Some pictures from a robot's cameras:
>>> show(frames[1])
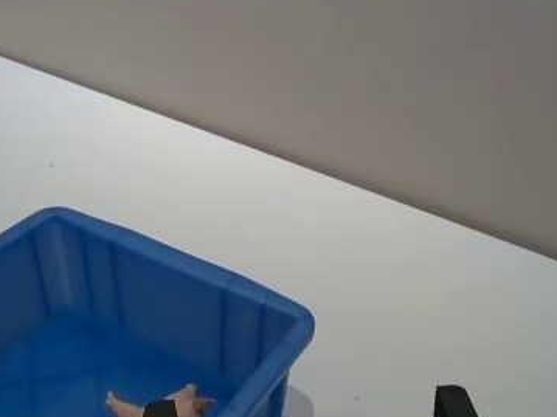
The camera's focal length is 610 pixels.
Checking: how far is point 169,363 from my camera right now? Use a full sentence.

From the lens, point 169,363 is about 35.6 cm away.

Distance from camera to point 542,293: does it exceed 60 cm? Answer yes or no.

No.

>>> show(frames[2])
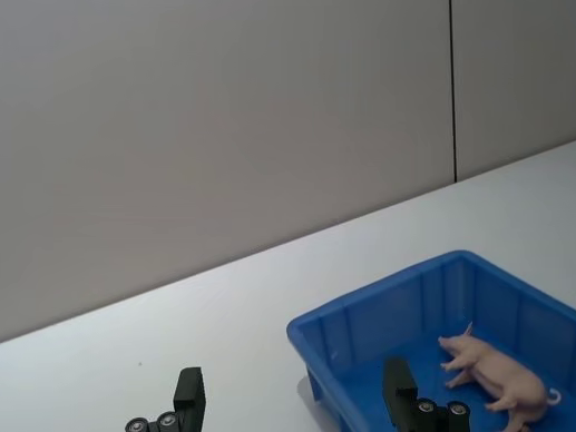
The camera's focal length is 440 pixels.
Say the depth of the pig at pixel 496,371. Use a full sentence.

The camera's distance to the pig at pixel 496,371 comes out to 32.2 cm.

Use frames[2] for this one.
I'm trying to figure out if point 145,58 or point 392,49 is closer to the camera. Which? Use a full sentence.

Point 145,58 and point 392,49 differ in depth, and the closer of them is point 145,58.

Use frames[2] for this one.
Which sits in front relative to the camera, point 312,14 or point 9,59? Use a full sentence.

Of point 312,14 and point 9,59, the one in front from the camera's view is point 9,59.

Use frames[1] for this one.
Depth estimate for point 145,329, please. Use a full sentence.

As far as I can tell, point 145,329 is 36.4 cm from the camera.

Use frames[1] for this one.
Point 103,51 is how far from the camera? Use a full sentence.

The estimated depth of point 103,51 from the camera is 66.3 cm.

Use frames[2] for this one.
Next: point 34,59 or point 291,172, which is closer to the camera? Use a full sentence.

Out of point 34,59 and point 291,172, closest to the camera is point 34,59.

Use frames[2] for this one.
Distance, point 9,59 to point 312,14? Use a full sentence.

The real-world distance between point 9,59 and point 312,14 is approximately 34.0 cm.

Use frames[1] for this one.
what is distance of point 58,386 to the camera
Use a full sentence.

Point 58,386 lies at roughly 33.5 cm from the camera.

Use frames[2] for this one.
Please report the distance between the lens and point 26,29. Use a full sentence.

The z-distance from the camera to point 26,29 is 44.1 cm.

